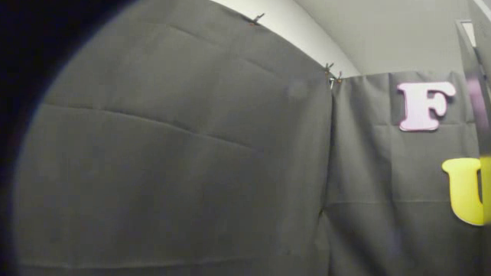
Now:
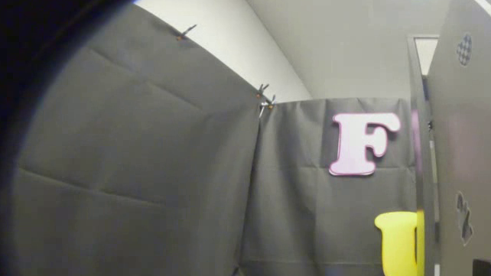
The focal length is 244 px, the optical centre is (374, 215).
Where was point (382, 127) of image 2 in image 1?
[441, 93]
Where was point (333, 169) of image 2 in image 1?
[402, 126]
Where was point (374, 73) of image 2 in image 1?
[423, 48]
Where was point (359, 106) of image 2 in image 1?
[418, 77]
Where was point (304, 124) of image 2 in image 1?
[372, 92]
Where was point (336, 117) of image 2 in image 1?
[400, 86]
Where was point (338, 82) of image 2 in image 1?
[394, 59]
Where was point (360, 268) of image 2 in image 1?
[432, 205]
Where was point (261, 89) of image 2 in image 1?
[327, 67]
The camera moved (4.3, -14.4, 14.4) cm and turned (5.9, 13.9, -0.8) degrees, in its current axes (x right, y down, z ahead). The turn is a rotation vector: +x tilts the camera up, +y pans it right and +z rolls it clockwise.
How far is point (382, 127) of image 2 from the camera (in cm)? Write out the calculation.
Same point in image 1: (441, 93)
Lens distortion: too large to triangulate
Depth ≈ 98.3 cm
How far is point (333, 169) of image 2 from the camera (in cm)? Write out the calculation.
Same point in image 1: (402, 126)
Lens distortion: too large to triangulate
Depth ≈ 92.0 cm
